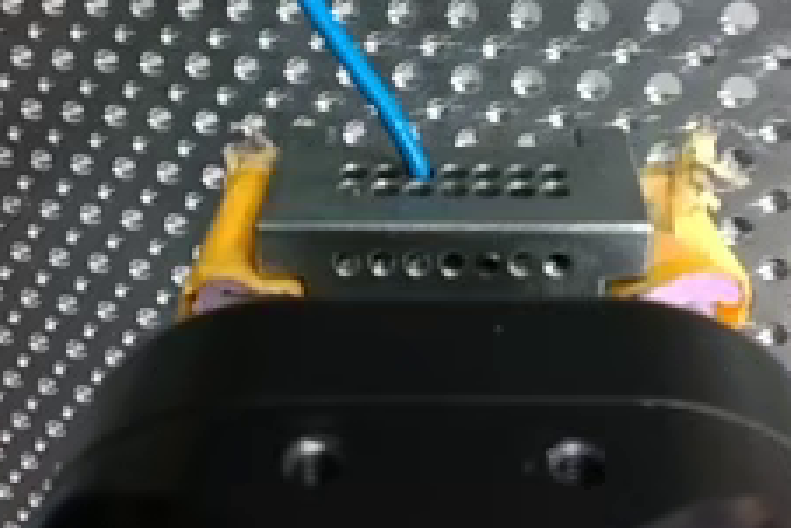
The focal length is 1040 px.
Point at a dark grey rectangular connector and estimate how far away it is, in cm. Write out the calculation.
Pixel: (526, 225)
Edge pixels: (264, 213), (645, 213)
Apparent size = 645 - 264 = 381 px
True size ≈ 4.3 cm
Distance from the camera = focal length * true size / apparent size = 1040 * 4.3 / 381 = 11.7 cm
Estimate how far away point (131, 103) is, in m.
0.376
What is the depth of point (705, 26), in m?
0.282
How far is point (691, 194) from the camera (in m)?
0.129
